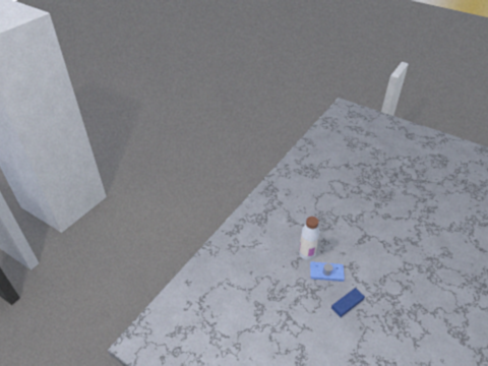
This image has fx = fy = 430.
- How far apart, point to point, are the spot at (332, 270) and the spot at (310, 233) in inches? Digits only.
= 4.6
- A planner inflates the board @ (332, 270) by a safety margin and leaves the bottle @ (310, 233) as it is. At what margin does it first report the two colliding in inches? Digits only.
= 0.5
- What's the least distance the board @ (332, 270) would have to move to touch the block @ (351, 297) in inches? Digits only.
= 1.3
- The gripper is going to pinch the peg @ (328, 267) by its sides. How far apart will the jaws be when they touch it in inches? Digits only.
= 0.9
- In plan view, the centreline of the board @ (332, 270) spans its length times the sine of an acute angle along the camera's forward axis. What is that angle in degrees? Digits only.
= 6
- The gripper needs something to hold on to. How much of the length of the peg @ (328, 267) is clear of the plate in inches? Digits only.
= 0.8
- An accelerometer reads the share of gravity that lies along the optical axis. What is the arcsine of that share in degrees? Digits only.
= 44
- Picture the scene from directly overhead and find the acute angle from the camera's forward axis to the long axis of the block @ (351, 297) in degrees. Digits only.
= 54
